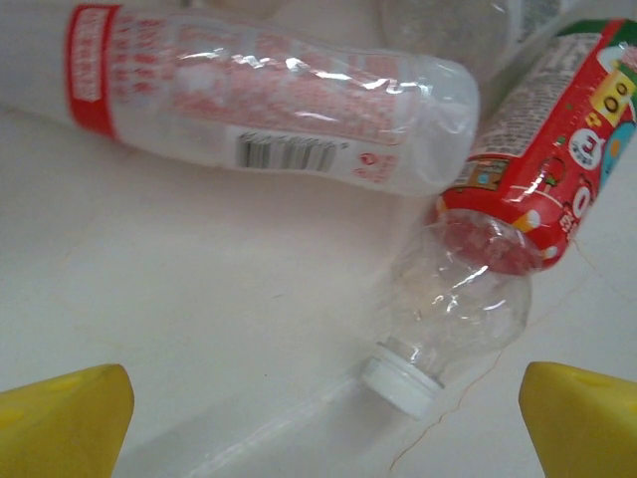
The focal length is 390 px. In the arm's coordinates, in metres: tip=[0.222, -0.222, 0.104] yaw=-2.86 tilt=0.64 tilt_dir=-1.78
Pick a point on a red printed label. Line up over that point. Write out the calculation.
Red printed label: at (92, 20)
Going straight down, the gripper lands at: (260, 335)
Error right in the image ≈ -0.063 m
Error up in the image ≈ 0.107 m
Image right, in the arm's axes = (cos(yaw), sin(yaw)) = (cos(-2.86), sin(-2.86)) = (-0.961, -0.278)
Image up, in the arm's axes = (-sin(yaw), cos(yaw)) = (0.278, -0.961)
Move = error right · image right + error up · image up = -0.063 · (-0.961, -0.278) + 0.107 · (0.278, -0.961) = (0.090, -0.085) m
Goal = tip + move = (0.222, -0.222) + (0.090, -0.085) = (0.312, -0.307) m
Distance to move = √(0.090² + (-0.085)²) = 0.124 m
Lined up before the move (within 0.02 m)? 0.124 ≥ 0.02, so no
